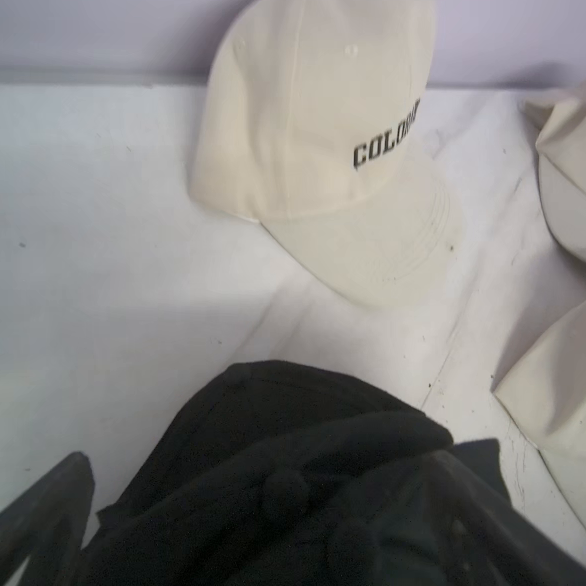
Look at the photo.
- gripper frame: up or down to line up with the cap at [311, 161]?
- up
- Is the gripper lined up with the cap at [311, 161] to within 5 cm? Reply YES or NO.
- NO
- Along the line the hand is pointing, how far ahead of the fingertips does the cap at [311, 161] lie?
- 173 mm
